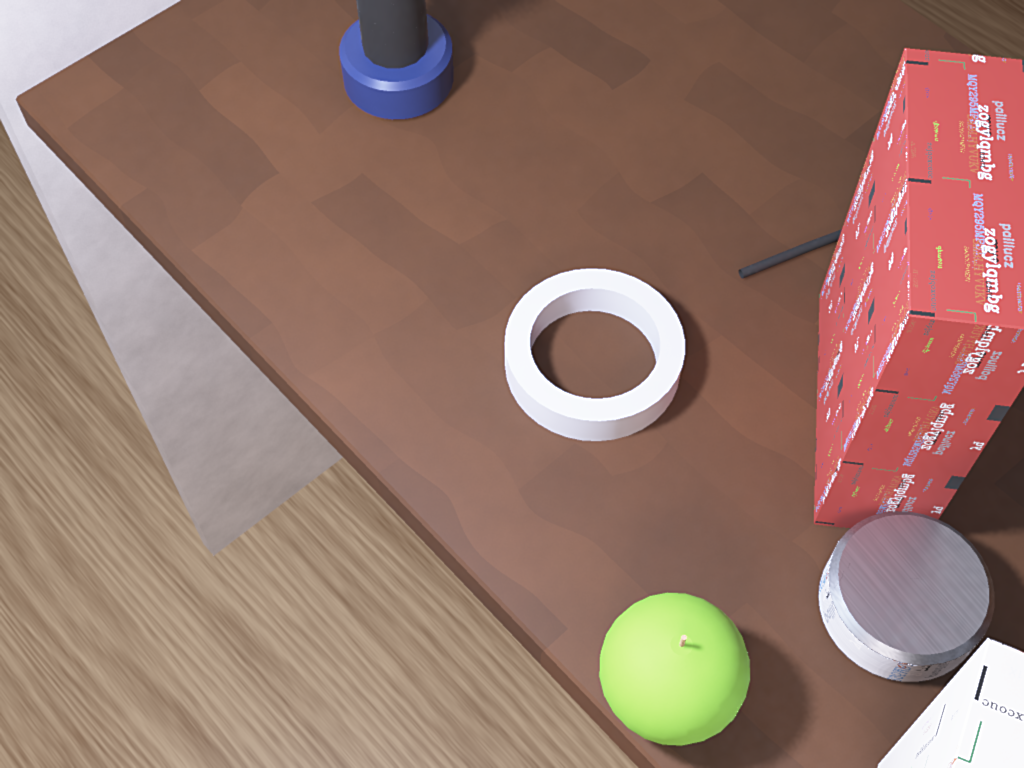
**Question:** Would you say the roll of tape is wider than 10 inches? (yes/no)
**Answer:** no

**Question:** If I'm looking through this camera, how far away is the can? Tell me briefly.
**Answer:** 27.4 inches.

